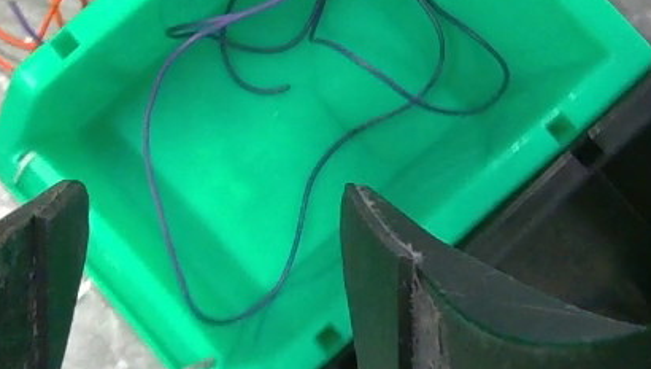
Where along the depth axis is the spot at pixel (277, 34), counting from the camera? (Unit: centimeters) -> It's about 26.9 cm away.
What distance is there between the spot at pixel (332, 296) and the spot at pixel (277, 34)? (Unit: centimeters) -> About 11.1 cm, straight-line.
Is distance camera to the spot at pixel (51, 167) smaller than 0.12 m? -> no
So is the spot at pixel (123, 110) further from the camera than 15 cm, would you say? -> yes
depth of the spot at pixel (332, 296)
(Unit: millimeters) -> 211 mm.
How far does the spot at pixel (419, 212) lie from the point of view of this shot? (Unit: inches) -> 8.4 in from the camera.
